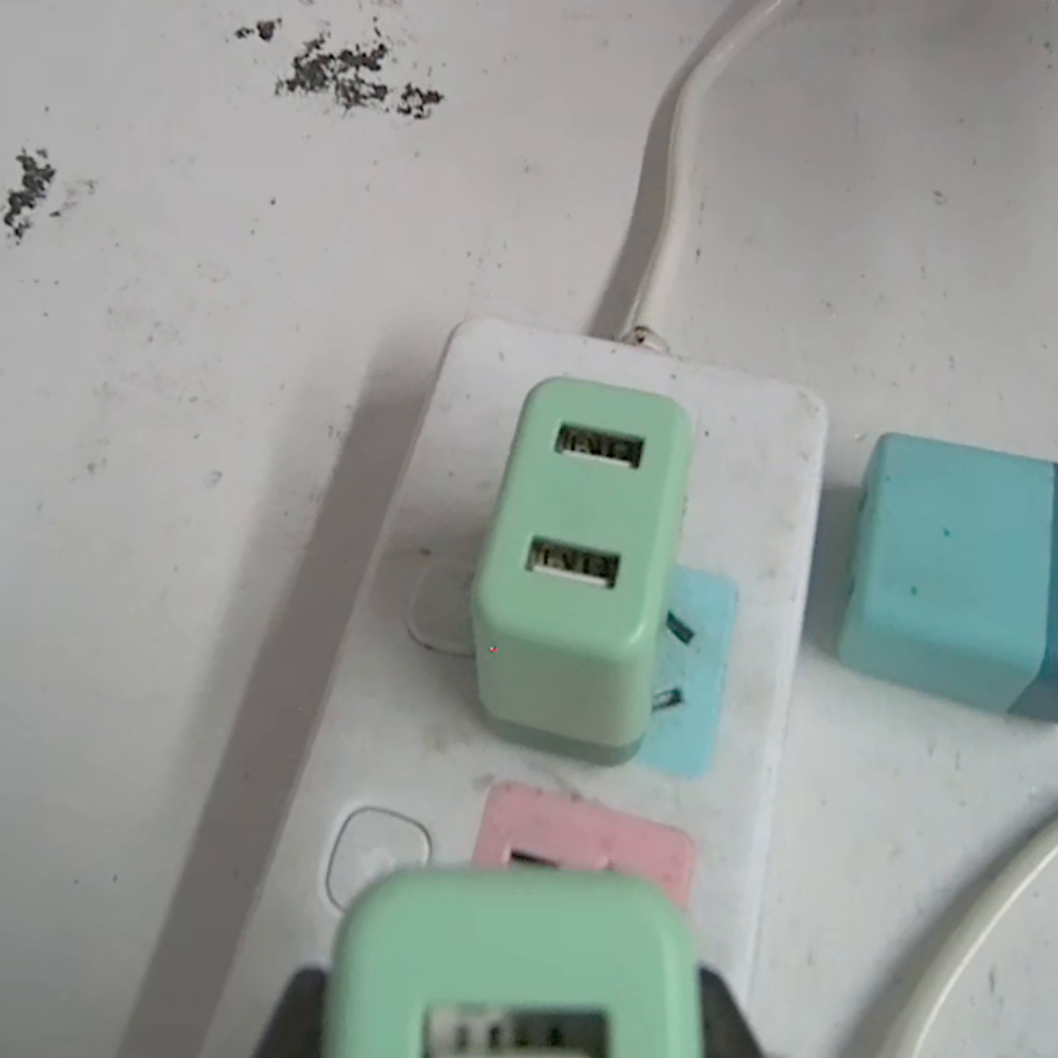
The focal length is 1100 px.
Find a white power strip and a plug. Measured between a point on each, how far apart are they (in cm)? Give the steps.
White power strip: pixel (418, 784), depth ≈ 18.1 cm
Plug: pixel (992, 581), depth ≈ 19.8 cm
Difference across the image ≈ 10.6 cm
Depth difference = 19.8 − 18.1 = 1.7 cm
Distance = √(difference across the image² + depth difference²) = √(10.6² + 1.7²) = 10.7 cm
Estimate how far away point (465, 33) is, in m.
0.317
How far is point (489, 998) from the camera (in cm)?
7.2
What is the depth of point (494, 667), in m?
0.155
